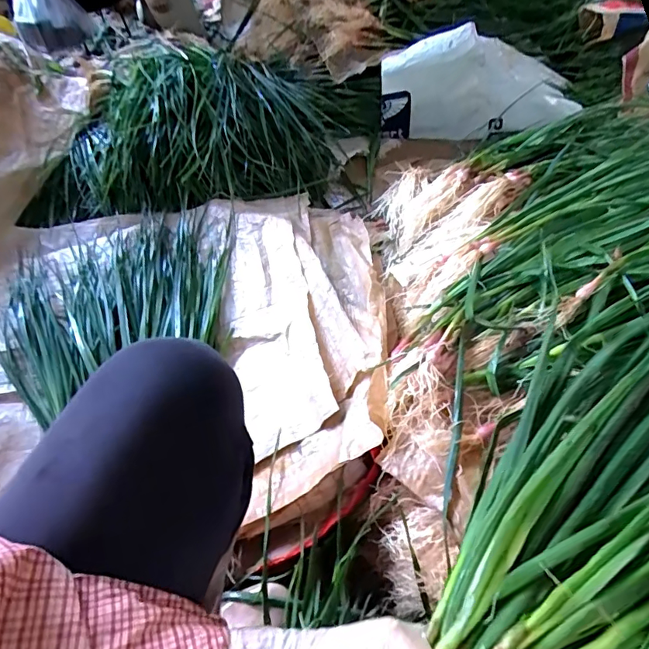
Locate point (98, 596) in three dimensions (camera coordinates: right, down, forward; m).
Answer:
(-0.141, 0.169, 0.298)

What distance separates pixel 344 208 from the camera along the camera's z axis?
1022mm

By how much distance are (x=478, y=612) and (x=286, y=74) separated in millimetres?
1180

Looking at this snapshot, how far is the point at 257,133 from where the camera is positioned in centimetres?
99.9

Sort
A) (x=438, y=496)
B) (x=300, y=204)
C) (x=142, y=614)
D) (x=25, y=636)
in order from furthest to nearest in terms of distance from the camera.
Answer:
(x=300, y=204) → (x=438, y=496) → (x=142, y=614) → (x=25, y=636)

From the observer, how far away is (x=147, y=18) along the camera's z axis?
1584 mm

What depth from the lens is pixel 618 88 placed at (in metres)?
1.150

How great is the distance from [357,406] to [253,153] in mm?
650

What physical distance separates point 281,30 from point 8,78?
2.093 feet

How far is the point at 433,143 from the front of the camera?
121.1cm

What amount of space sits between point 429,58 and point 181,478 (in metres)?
1.112

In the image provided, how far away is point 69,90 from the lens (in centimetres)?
103.4

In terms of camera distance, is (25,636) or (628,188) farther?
(628,188)

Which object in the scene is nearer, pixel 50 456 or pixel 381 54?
pixel 50 456

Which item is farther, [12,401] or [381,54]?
[381,54]

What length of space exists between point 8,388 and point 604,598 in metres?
0.810

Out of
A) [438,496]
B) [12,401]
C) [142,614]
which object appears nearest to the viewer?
[142,614]

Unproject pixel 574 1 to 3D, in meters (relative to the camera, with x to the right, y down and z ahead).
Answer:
(0.694, -0.899, 1.322)

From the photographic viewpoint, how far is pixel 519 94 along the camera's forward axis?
43.64 inches

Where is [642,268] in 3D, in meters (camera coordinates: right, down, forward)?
(0.347, -0.061, 0.522)

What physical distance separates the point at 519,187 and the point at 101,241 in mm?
746

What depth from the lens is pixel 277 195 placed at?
983mm

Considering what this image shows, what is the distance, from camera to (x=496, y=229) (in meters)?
0.628
